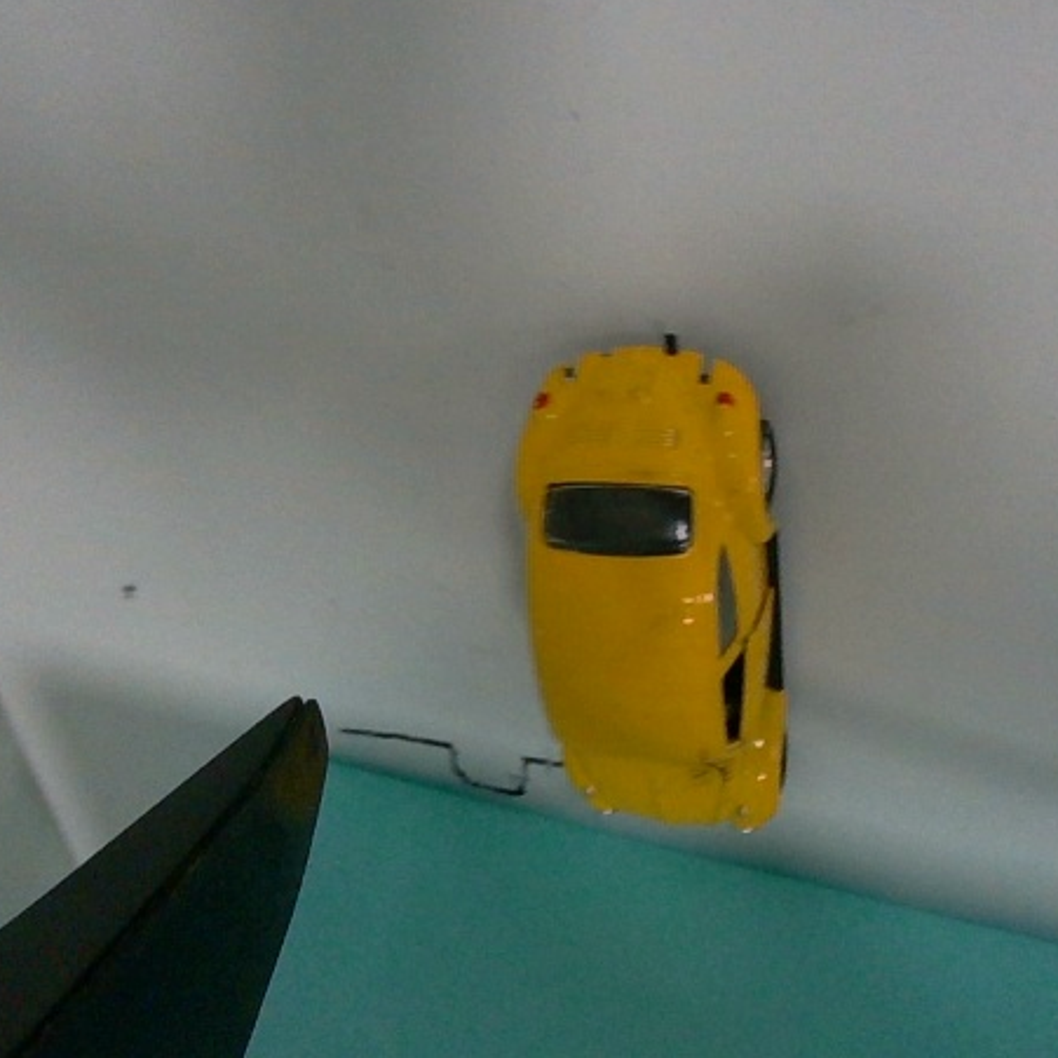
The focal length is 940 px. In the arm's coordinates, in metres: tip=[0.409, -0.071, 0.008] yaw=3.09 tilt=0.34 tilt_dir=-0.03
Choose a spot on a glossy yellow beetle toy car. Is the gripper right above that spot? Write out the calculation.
Glossy yellow beetle toy car: pixel (646, 449)
Where the gripper would land: (803, 409)
Offset right in the image ≈ -0.021 m
Offset up in the image ≈ 0.000 m
Image right, in the arm's axes = (cos(yaw), sin(yaw)) = (cos(3.09), sin(3.09)) = (-0.999, 0.052)
Image up, in the arm's axes = (-sin(yaw), cos(yaw)) = (-0.052, -0.999)
Move = offset right × image right + offset up × image up = -0.021 × (-0.999, 0.052) + 0.000 × (-0.052, -0.999) = (0.021, -0.001) m
Target = tip + move = (0.409, -0.071) + (0.021, -0.001) = (0.430, -0.072) m
Distance to move = √(0.021² + (-0.001)²) = 0.021 m
Lined up (within 0.02 m)? 0.021 ≥ 0.02, so no
